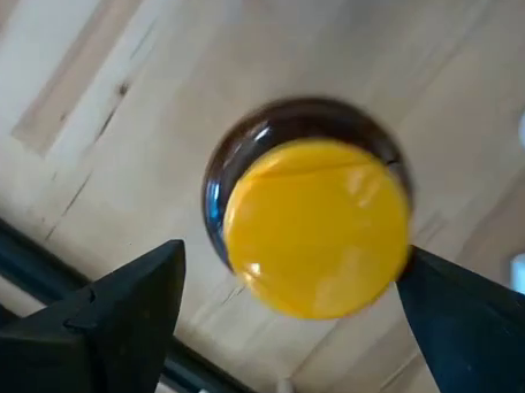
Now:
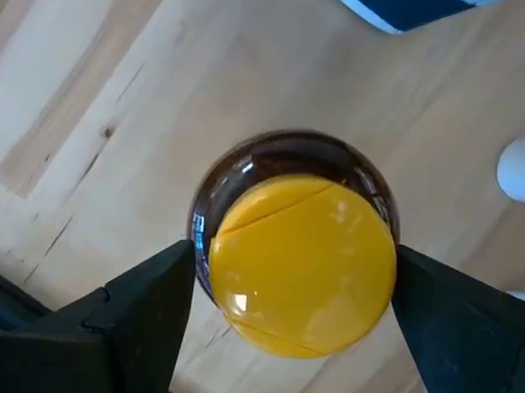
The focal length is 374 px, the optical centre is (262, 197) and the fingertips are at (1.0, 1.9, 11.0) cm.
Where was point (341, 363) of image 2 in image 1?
[353, 322]
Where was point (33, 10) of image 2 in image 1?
out of view
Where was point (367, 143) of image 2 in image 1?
[382, 102]
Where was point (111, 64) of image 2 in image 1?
[122, 21]
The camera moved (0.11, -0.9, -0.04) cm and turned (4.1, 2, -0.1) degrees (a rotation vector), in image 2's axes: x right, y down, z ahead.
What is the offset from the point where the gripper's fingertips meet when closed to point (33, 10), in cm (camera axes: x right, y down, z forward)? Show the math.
Same point in image 1: out of view, so can't triangulate
Depth by eye ~ 21.1 cm
Right of the camera ~ -13.1 cm
Down from the camera ~ -10.7 cm
From the fingertips = (right, down, depth) - fingertips = (-13.1, -10.7, 21.1) - (1.0, 1.9, 11.0) = (-14.1, -12.6, 10.1) cm
Is that point where the fingertips would close? no
